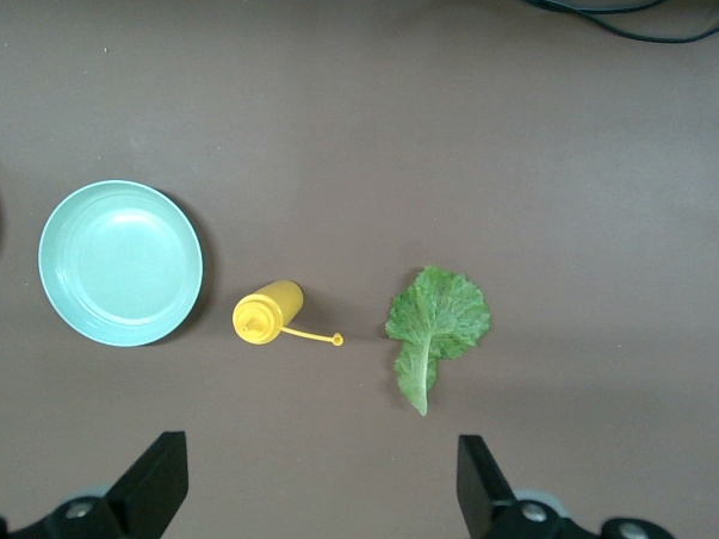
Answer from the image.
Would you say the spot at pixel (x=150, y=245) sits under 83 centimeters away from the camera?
yes
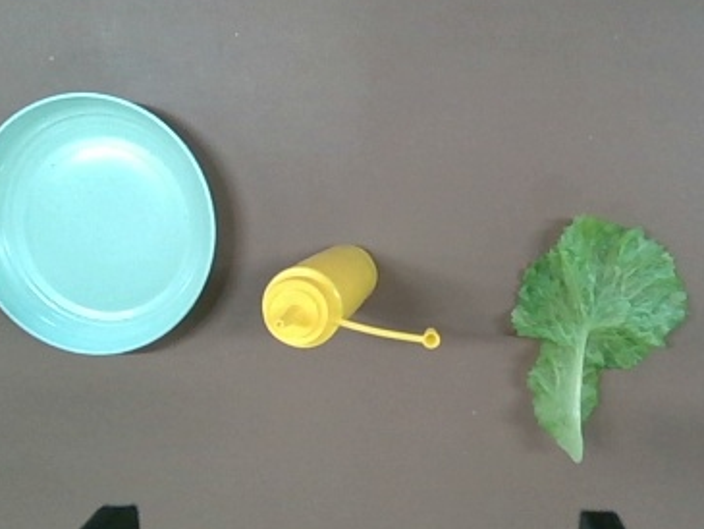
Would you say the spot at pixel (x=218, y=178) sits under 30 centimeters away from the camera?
no
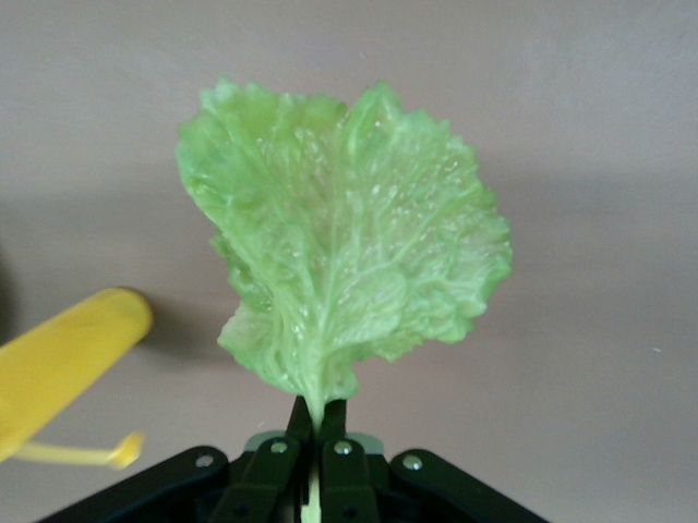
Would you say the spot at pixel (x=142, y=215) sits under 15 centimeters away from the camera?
no
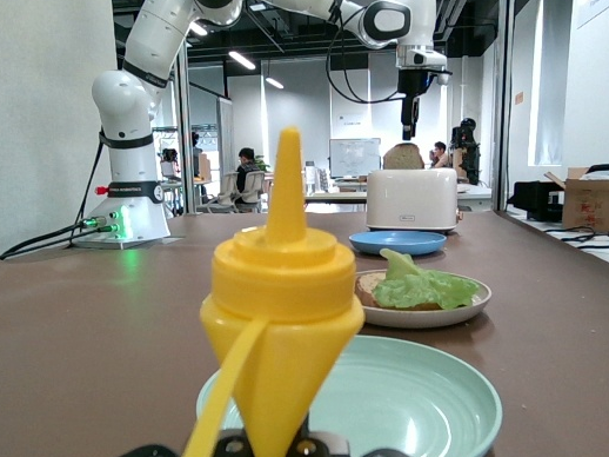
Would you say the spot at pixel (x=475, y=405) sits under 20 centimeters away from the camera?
no
